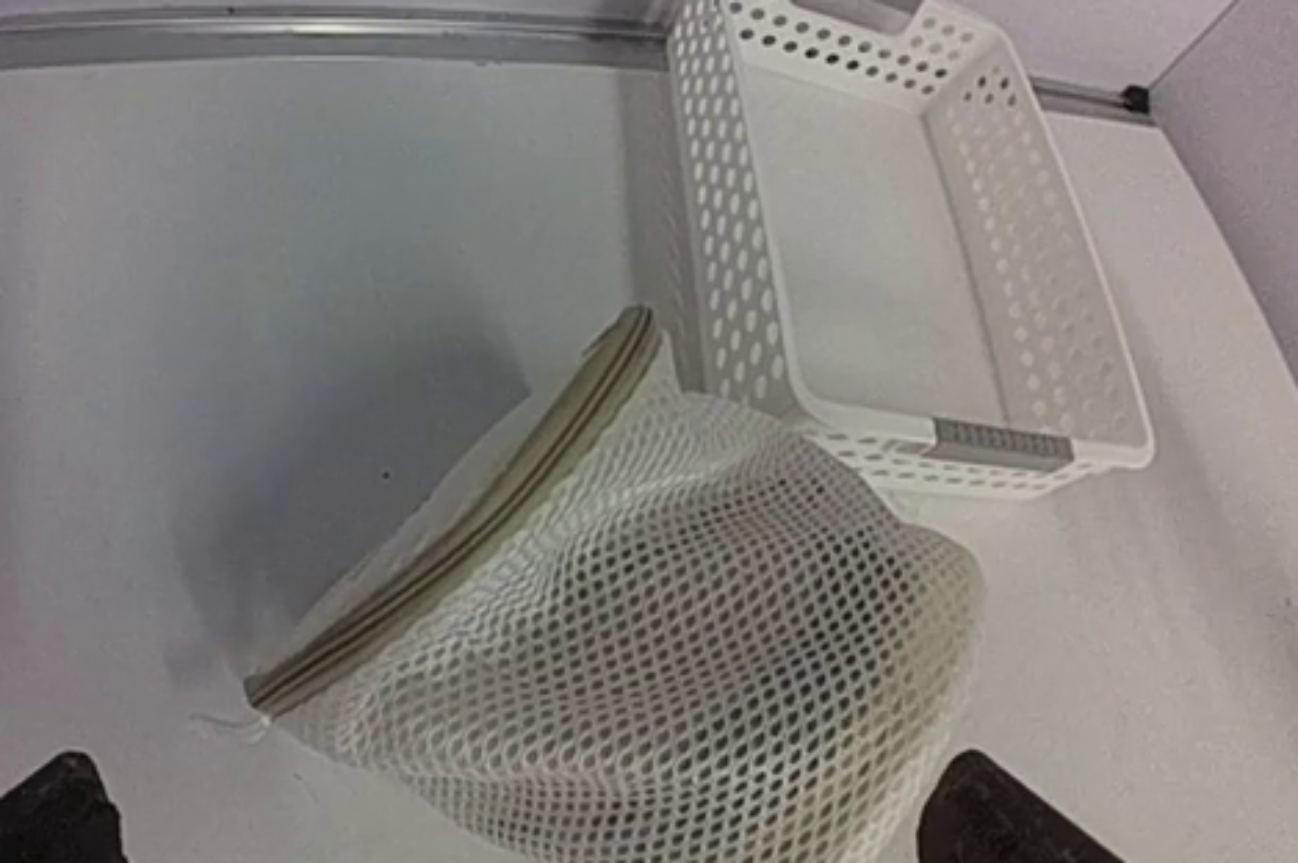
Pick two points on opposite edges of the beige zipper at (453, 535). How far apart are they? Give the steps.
True span ≈ 13.3 cm
Edge pixels: (270, 713), (658, 337)
Span in pixels = √((658 - 270)² + (713 - 337)²) = 540 px
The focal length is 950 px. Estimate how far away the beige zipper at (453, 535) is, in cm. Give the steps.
Distance = focal length × true span / span in pixels = 950 × 13.3 / 540 = 23.4 cm
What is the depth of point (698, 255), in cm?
43.6
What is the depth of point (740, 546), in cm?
24.8
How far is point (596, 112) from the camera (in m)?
0.483
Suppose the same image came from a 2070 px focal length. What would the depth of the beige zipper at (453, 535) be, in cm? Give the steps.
Distance = focal length × true span / span in pixels = 2070 × 13.3 / 540 = 51.0 cm
